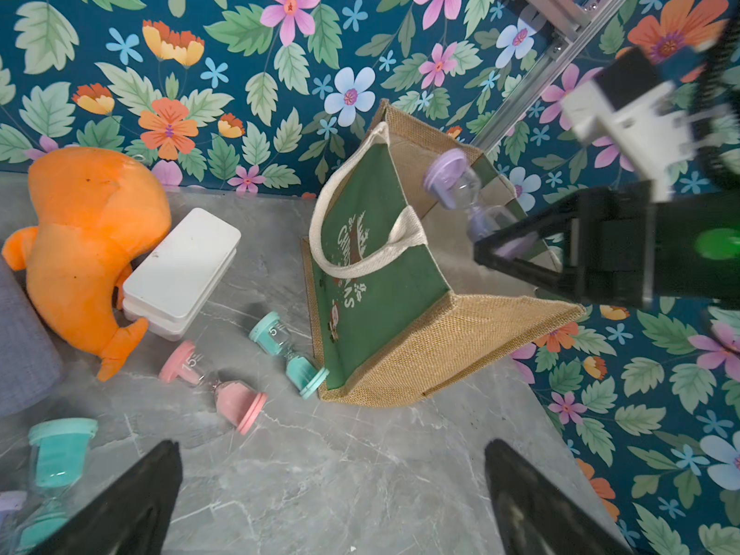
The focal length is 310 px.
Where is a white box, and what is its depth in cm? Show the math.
Pixel: (169, 286)
Edges: (147, 319), (214, 216)
Size in the image = √((214 − 147)² + (319 − 216)²) = 123 px
Actual size ≈ 13.7 cm
Depth = focal length × actual size / size in the image = 310 × 13.7 / 123 = 34.5 cm
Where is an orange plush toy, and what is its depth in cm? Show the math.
Pixel: (98, 195)
Edges: (63, 338), (106, 150)
Size in the image = √((106 − 63)² + (338 − 150)²) = 193 px
Actual size ≈ 17.9 cm
Depth = focal length × actual size / size in the image = 310 × 17.9 / 193 = 28.8 cm
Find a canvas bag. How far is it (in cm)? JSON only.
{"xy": [415, 317], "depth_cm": 26.7}
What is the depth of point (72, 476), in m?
0.243
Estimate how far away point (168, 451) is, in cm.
8.6
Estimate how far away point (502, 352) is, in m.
0.359
